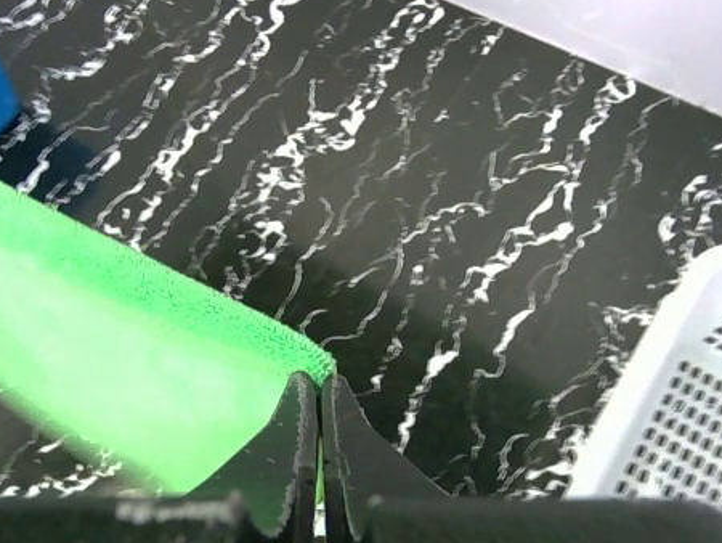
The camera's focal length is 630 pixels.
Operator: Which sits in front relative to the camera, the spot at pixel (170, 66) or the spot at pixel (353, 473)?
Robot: The spot at pixel (353, 473).
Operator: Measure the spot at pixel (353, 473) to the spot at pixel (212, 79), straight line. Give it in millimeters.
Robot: 621 mm.
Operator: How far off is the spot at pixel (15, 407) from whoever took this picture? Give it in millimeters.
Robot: 507 mm.
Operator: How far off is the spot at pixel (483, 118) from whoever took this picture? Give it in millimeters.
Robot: 613 mm.
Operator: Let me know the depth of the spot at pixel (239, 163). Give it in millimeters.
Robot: 601 mm.
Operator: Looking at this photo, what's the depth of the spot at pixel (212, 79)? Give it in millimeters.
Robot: 645 mm.
